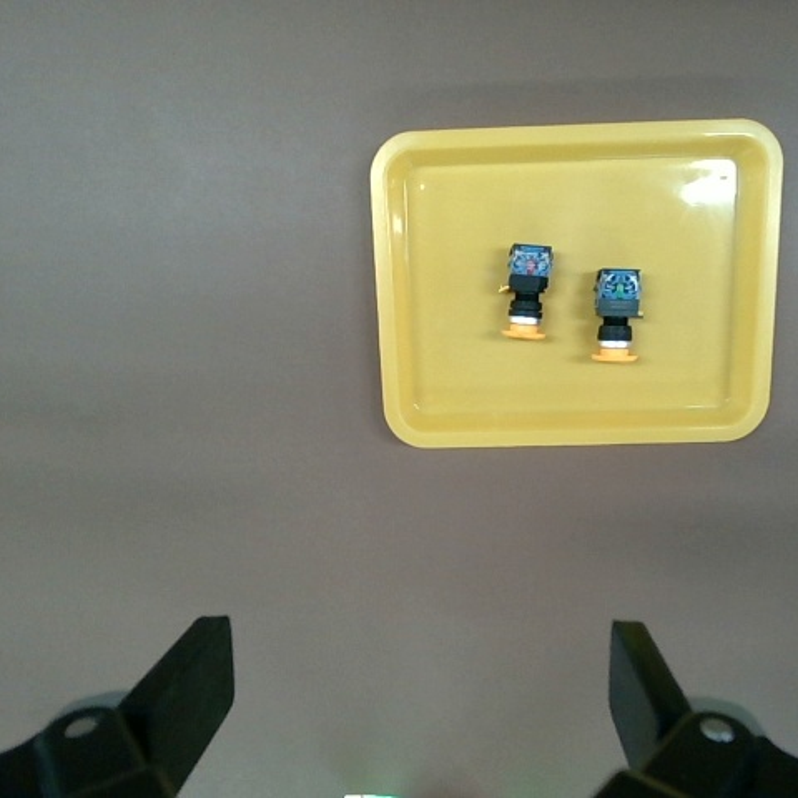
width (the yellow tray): 33.1 centimeters
